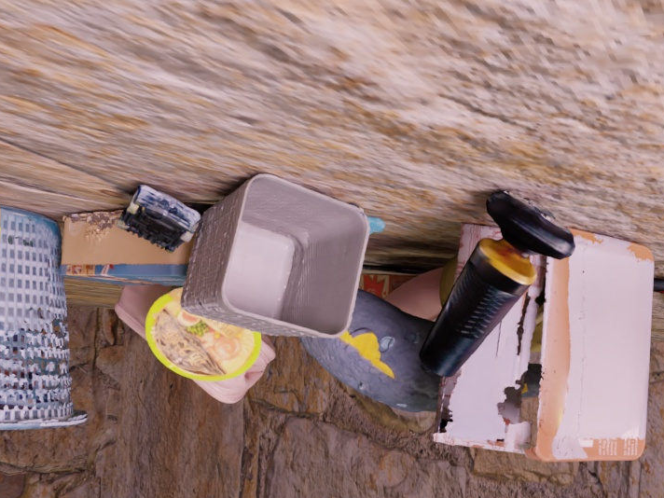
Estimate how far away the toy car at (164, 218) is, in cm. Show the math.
Edges: (129, 203), (192, 236)
Real size: about 5.2 cm
Apparent size = sqrt((192 - 129)^2 + (236 - 203)^2) = 71 px
Focal length: about 860 px
Distance from the camera = focal length * real size / apparent size = 860 * 5.2 / 71 = 63.0 cm
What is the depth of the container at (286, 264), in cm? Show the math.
Edges: (197, 233), (359, 280)
Real size: about 11.6 cm
Apparent size = sqrt((359 - 197)^2 + (280 - 233)^2) = 169 px
Distance from the camera = focal length * real size / apparent size = 860 * 11.6 / 169 = 59.0 cm
